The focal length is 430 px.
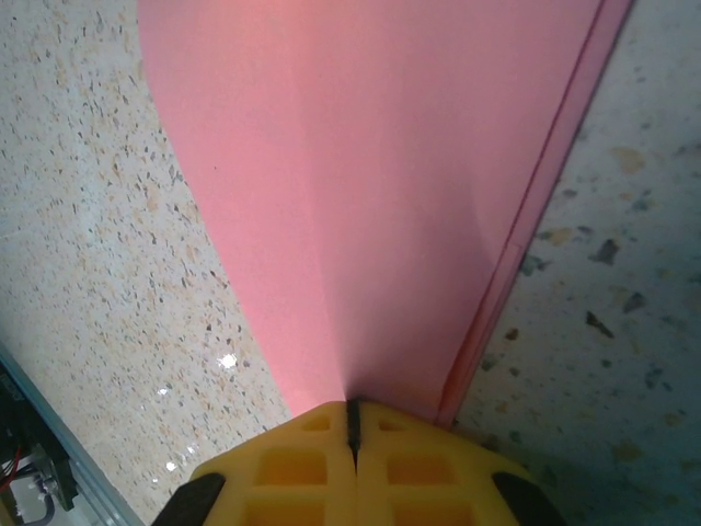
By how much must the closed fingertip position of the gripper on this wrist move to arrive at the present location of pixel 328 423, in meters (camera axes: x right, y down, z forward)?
(-0.006, -0.005, -0.013)

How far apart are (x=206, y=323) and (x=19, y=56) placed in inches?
4.86

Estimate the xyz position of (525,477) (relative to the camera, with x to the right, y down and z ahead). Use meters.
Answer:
(0.025, 0.031, 0.063)

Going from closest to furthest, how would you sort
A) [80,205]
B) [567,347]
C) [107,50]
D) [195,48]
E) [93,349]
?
1. [567,347]
2. [195,48]
3. [107,50]
4. [80,205]
5. [93,349]

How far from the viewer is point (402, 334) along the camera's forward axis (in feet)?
0.257

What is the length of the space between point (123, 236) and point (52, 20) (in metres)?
0.067

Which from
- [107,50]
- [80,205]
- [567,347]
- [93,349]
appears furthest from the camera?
[93,349]

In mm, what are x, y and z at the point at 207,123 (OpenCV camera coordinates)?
(-33, -33, 96)

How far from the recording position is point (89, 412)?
0.808 ft

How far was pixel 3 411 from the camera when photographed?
363mm

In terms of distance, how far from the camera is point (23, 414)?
0.357m

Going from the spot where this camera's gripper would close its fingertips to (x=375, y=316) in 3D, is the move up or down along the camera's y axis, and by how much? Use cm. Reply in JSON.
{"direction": "up", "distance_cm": 2.5}

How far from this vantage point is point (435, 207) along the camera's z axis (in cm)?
6.7

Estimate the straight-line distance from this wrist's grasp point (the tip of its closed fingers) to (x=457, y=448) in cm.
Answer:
2.8

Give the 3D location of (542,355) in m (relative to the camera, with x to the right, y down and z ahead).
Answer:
(0.028, 0.013, 0.063)

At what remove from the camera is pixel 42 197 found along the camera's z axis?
0.184m

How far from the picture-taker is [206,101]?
94mm

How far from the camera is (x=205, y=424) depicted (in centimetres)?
14.8

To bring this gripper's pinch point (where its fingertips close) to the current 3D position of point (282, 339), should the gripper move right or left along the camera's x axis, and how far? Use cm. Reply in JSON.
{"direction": "left", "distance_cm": 1.8}

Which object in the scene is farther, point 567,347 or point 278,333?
point 278,333

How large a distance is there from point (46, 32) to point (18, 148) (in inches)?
2.91

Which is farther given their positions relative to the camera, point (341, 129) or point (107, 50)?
point (107, 50)

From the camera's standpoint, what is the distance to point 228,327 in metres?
0.118

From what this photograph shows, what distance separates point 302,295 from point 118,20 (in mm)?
84

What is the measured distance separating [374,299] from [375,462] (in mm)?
28

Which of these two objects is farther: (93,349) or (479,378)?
(93,349)
